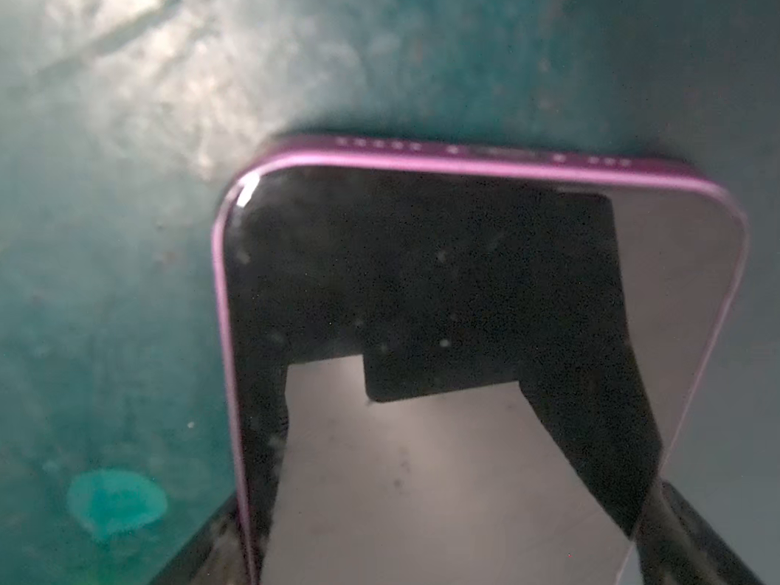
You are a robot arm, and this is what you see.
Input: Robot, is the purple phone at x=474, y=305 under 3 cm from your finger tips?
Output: No
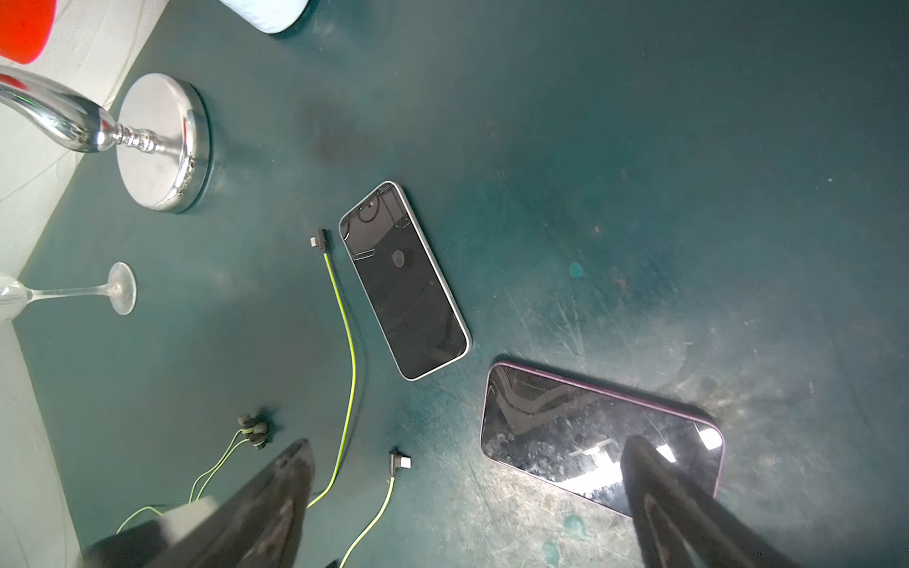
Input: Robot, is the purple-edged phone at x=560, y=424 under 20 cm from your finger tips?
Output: Yes
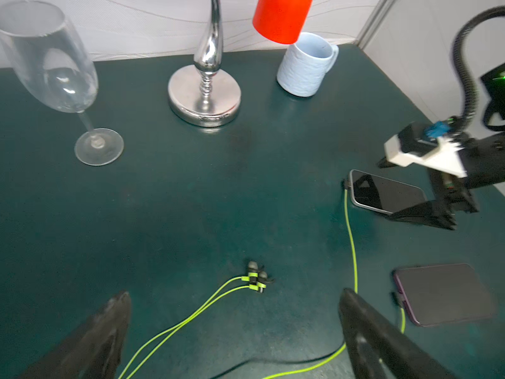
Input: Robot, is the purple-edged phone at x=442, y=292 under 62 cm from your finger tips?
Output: Yes
